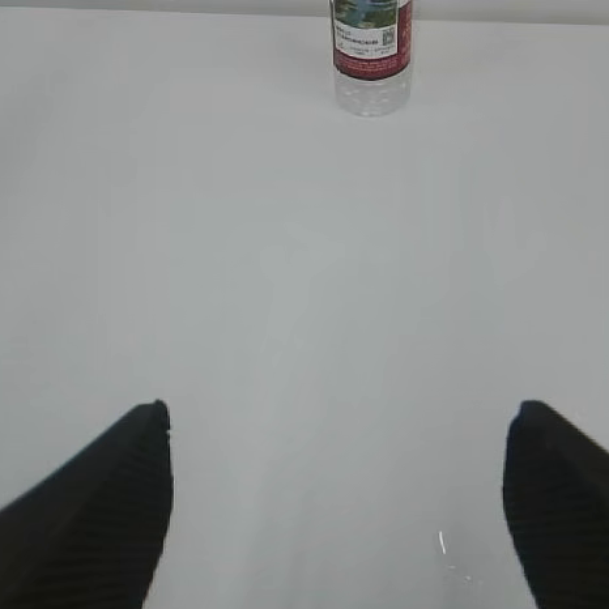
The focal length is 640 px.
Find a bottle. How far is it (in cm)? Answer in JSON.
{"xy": [370, 29], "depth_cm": 47.1}
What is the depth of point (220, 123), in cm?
53.3
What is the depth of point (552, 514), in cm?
9.8
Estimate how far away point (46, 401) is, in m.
0.38
